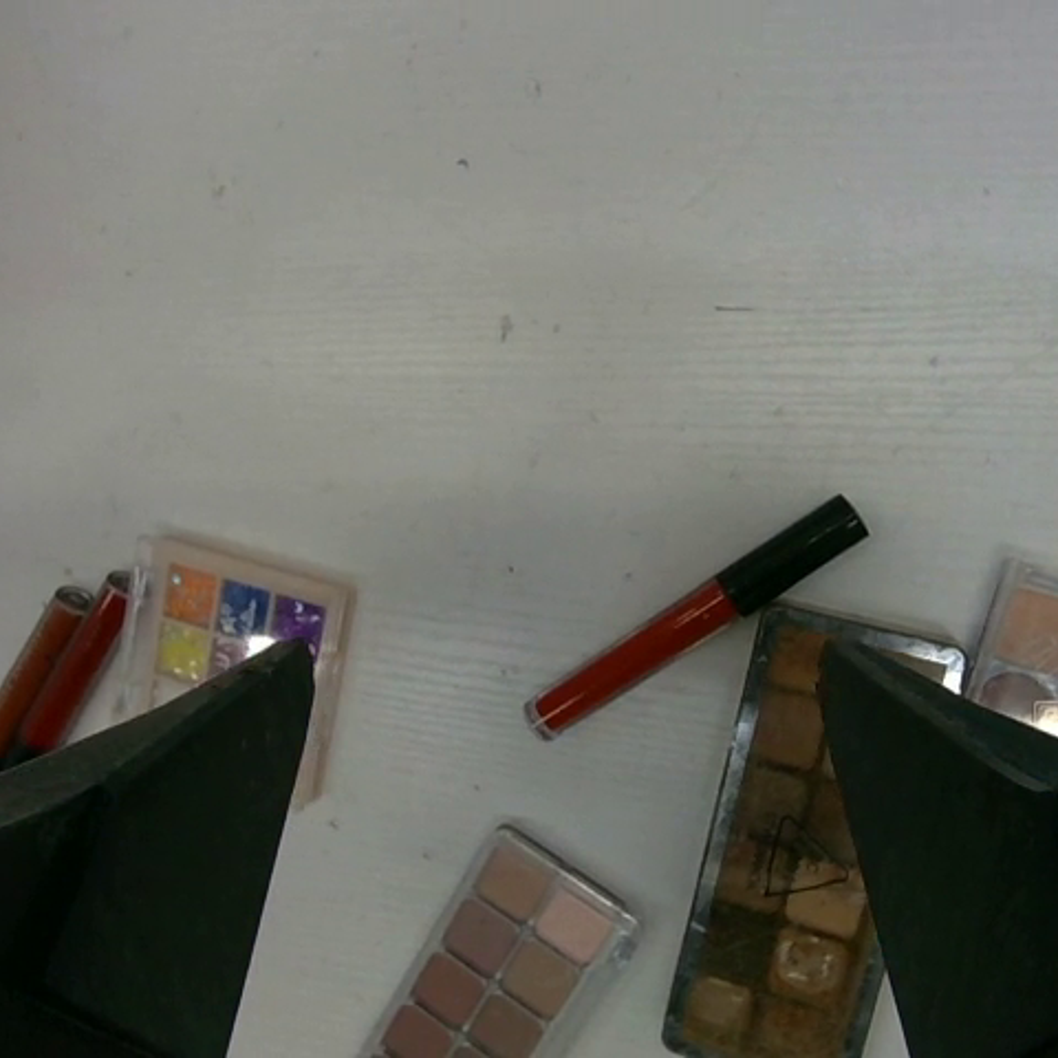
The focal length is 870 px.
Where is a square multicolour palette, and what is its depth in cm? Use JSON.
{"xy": [230, 618], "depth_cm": 26.8}
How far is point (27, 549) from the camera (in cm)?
28.9
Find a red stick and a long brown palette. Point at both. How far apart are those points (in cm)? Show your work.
Red stick: at (704, 618), depth ≈ 22.7 cm
Long brown palette: at (781, 882), depth ≈ 23.0 cm
Gap in the image plane ≈ 7.4 cm
Depth gap = 23.0 - 22.7 = 0.3 cm
Straight-line distance = √(gap in the image plane² + depth gap²) = √(7.4² + 0.3²) = 7.4 cm
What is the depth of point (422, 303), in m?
0.25
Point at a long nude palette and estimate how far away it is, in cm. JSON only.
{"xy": [505, 948], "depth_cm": 25.3}
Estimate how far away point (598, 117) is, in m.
0.23
